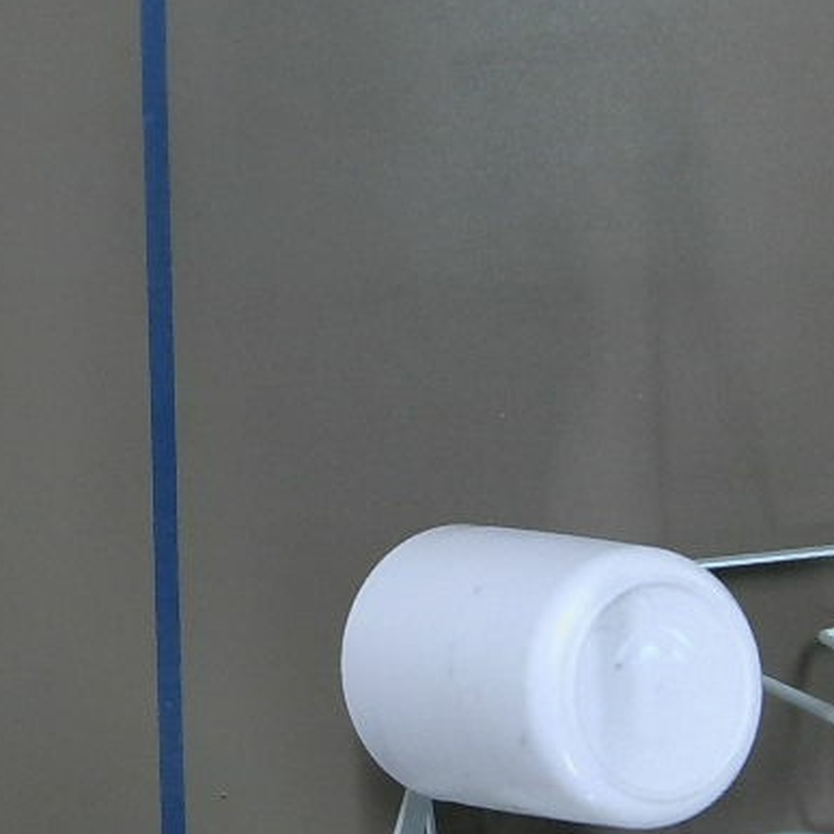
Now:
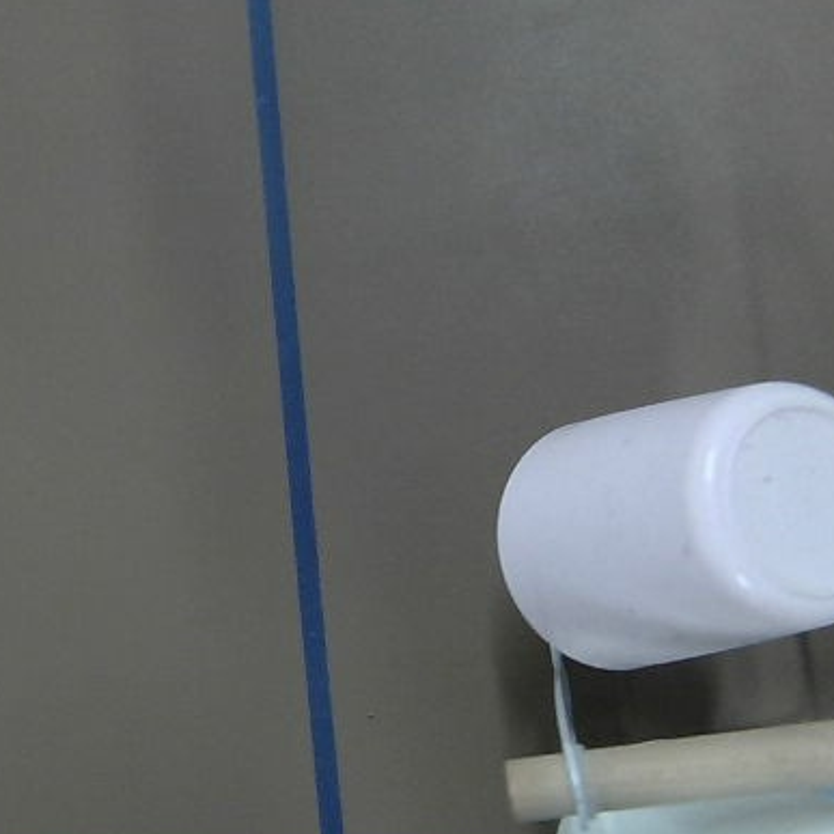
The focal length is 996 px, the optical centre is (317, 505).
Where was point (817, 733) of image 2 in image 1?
out of view
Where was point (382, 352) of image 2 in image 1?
[261, 407]
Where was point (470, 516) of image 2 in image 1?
[343, 592]
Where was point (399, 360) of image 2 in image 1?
[279, 418]
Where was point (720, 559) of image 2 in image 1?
[558, 751]
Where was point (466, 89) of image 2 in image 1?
[370, 127]
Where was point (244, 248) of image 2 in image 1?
[120, 279]
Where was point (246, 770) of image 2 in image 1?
out of view
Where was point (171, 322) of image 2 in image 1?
[36, 352]
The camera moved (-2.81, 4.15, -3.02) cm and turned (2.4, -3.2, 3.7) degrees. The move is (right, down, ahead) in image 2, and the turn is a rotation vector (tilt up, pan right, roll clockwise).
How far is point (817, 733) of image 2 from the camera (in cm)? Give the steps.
Match in image 1: out of view, so can't triangulate
Depth ≈ 20.7 cm
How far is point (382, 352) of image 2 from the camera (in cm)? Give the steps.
Match in image 1: (261, 407)
Lens distortion: small
Without the rotation = (261, 407) rotated by (-2.4, 3.2, -3.7) degrees = (312, 451)
Shift in y = 451 - 352 = 99 px
Pixels from centre = 451 - 505 = -54 px
Depth = (focal length · move down - pixels from centre · move ahead) / shift = (996 · 4.15 - (-54) · (-3.02)) / 99 = (4133.4 - 163.08) / 99 = 3970.32 / 99 = 40.1 cm
